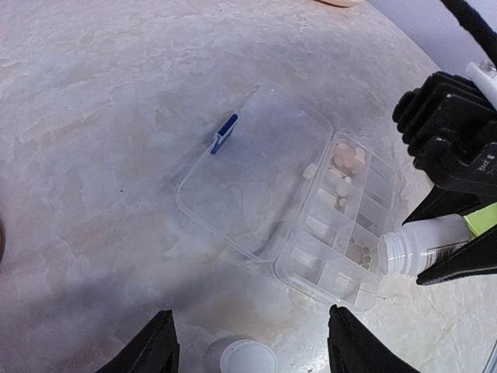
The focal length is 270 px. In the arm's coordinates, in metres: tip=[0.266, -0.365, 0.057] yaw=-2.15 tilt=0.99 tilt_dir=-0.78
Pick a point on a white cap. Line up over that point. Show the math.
White cap: at (245, 357)
Going straight down, the gripper lands at: (226, 323)
Gap right in the picture ≈ 0.010 m
Gap up in the picture ≈ -0.020 m
Picture right, in the arm's axes = (cos(yaw), sin(yaw)) = (cos(-2.15), sin(-2.15)) = (-0.547, -0.837)
Picture up, in the arm's axes = (-sin(yaw), cos(yaw)) = (0.837, -0.547)
Move = gap right × picture right + gap up × picture up = 0.010 × (-0.547, -0.837) + (-0.020) × (0.837, -0.547) = (-0.022, 0.003) m
New position = tip + move = (0.266, -0.365) + (-0.022, 0.003) = (0.244, -0.362) m
Length of the move = √((-0.022)² + 0.003²) = 0.022 m
Lined up already (within 0.02 m)? 0.022 ≥ 0.02, so no
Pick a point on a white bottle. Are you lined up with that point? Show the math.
White bottle: at (411, 249)
Going straight down, the gripper lands at: (226, 323)
Gap right in the picture ≈ 0.094 m
Gap up in the picture ≈ 0.032 m
Picture right, in the arm's axes = (cos(yaw), sin(yaw)) = (cos(-2.15), sin(-2.15)) = (-0.547, -0.837)
Picture up, in the arm's axes = (-sin(yaw), cos(yaw)) = (0.837, -0.547)
Move = gap right × picture right + gap up × picture up = 0.094 × (-0.547, -0.837) + 0.032 × (0.837, -0.547) = (-0.025, -0.096) m
New position = tip + move = (0.266, -0.365) + (-0.025, -0.096) = (0.241, -0.461) m
Length of the move = √((-0.025)² + (-0.096)²) = 0.099 m
Lined up (within 0.02 m)? 0.099 ≥ 0.02, so no
